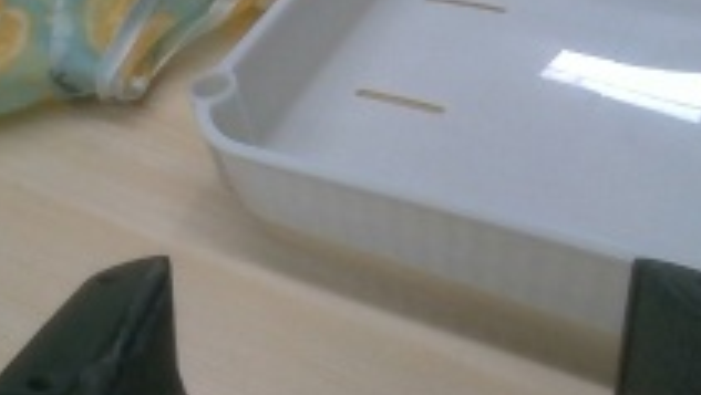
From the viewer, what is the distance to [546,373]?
0.20m

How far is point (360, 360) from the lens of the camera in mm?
205

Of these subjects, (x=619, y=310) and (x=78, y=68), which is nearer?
(x=619, y=310)

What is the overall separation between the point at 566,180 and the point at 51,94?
0.20 metres

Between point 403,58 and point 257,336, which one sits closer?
point 257,336

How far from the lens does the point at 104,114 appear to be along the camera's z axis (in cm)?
29.3

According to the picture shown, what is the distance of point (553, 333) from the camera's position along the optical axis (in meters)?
0.20

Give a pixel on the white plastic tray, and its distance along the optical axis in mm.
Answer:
(692, 137), 245 mm

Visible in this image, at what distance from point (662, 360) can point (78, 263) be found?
20.1cm

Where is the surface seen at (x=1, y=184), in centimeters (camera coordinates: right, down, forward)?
(-13.3, -0.5, 27.2)

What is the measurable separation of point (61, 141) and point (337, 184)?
0.460 ft

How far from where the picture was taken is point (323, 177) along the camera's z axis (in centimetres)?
20.1

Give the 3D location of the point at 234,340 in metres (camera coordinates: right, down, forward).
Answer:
(-0.035, 0.043, 0.214)

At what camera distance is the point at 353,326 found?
0.21 metres

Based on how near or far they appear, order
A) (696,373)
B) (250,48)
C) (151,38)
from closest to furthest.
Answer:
1. (696,373)
2. (250,48)
3. (151,38)

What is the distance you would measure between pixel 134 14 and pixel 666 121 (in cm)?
20.4

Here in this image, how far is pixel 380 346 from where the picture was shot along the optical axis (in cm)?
20.7

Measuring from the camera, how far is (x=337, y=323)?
214 millimetres
